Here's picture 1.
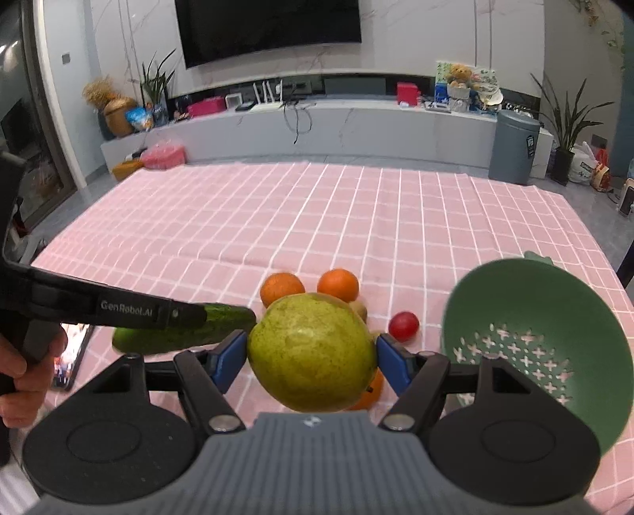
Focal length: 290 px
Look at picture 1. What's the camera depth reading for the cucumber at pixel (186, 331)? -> 17.2 centimeters
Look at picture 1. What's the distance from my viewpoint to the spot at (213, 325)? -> 19.9 centimeters
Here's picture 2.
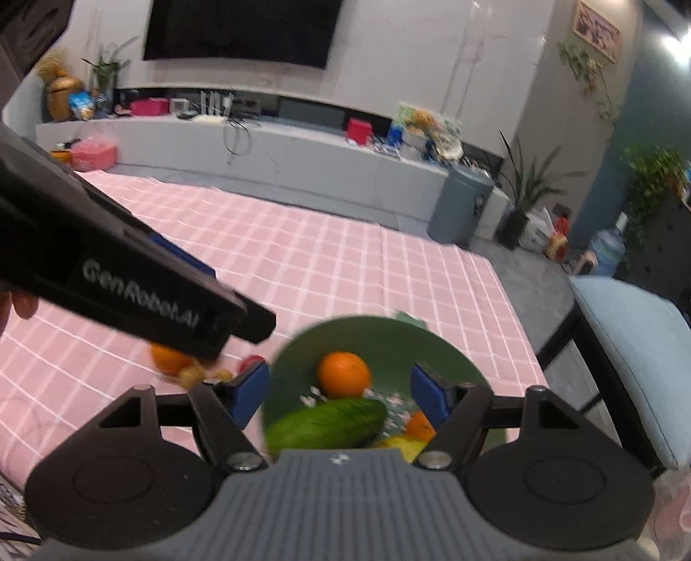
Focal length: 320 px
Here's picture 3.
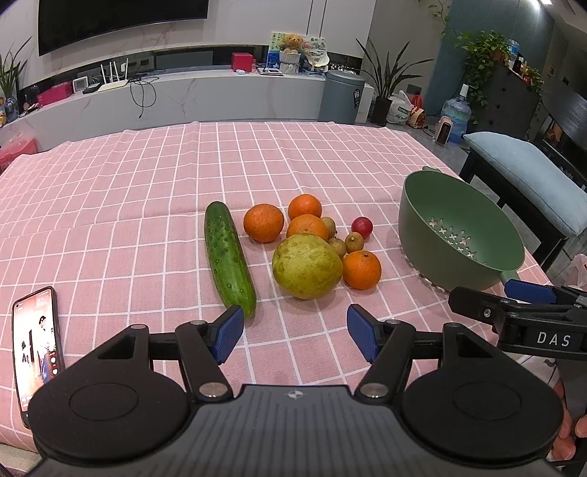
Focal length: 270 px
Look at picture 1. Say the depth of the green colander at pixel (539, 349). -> 23.4 centimeters
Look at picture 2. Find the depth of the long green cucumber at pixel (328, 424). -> 19.5 centimeters
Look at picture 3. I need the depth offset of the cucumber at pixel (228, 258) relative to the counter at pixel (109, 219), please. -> -5.4 centimeters
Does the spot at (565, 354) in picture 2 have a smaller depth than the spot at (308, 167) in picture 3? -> No
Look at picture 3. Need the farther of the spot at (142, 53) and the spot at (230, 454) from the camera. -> The spot at (142, 53)
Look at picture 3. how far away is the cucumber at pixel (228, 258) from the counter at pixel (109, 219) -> 19.4 centimeters
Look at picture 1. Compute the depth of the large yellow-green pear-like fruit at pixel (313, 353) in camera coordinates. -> 10.8 centimeters
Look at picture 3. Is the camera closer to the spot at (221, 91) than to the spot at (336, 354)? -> No
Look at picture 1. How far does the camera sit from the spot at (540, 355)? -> 23.0 centimeters
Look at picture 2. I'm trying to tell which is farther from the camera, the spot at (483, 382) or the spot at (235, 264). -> The spot at (235, 264)
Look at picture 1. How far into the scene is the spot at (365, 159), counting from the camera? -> 159.7 centimeters
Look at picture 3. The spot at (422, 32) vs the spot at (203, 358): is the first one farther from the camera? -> Yes
